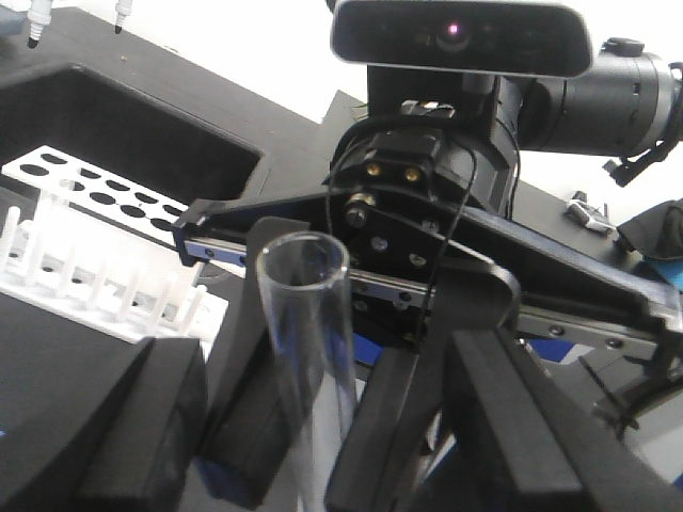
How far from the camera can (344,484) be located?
0.354 feet

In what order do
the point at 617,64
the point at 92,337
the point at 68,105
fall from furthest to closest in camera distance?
the point at 68,105, the point at 92,337, the point at 617,64

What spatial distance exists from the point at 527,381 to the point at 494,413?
0.011m

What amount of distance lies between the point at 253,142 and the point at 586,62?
0.959m

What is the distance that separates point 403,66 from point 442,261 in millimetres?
64

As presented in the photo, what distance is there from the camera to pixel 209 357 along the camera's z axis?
0.495 metres

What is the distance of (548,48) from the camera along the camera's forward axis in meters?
0.145

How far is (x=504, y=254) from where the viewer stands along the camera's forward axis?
0.159 m

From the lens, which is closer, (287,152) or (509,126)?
(509,126)

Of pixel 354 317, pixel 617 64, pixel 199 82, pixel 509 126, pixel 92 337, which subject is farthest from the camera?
pixel 199 82

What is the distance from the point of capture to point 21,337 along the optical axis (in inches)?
16.96

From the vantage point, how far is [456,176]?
17.2 centimetres

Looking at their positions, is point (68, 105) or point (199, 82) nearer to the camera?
point (68, 105)

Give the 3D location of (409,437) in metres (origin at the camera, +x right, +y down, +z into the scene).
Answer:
(0.018, 0.045, 0.117)

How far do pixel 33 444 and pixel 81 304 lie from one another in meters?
0.438

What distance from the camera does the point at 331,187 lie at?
0.175 m

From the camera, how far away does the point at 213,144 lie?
40.72 inches

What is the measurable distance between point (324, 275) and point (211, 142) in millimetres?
964

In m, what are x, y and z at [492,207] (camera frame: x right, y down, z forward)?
(0.057, -0.010, 0.182)

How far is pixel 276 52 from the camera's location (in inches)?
55.58

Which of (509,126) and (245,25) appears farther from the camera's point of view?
(245,25)

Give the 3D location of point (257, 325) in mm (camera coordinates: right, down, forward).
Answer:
(-18, 23, 137)

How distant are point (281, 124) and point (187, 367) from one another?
1.207 metres
